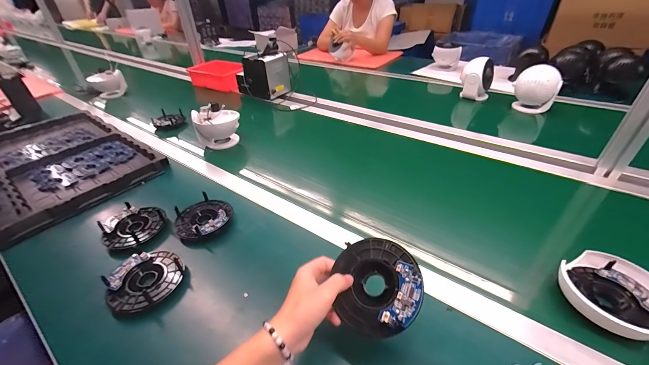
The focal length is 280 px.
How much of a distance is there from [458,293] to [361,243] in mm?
184

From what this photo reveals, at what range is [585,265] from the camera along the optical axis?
0.403 m

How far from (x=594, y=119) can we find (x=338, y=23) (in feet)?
4.664

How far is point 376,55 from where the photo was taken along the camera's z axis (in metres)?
1.616

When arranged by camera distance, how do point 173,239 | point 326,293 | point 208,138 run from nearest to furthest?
point 326,293 < point 173,239 < point 208,138

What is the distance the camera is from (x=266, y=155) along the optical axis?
0.849 metres

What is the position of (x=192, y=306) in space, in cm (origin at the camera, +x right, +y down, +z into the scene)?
(-18.3, 17.2, 38.4)

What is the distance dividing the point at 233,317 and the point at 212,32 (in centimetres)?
261.3

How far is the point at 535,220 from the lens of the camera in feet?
2.743

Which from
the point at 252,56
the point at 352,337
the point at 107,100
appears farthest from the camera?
the point at 107,100

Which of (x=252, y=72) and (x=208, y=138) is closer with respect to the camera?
(x=208, y=138)

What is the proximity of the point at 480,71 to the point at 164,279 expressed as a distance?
1.085 metres

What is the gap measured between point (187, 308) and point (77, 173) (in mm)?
545

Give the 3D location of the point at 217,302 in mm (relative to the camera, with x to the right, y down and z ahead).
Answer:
(-150, 168, 388)

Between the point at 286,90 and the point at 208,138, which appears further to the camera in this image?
the point at 286,90

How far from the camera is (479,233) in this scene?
96.2 centimetres

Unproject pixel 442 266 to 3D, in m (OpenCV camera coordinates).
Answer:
(0.188, 0.133, 0.439)

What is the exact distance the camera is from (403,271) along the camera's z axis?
29.4cm

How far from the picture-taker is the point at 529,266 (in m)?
0.814

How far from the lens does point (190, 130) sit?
0.941 m

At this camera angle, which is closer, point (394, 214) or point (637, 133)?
point (637, 133)

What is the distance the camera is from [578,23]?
1917mm

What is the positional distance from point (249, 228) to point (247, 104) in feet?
2.611
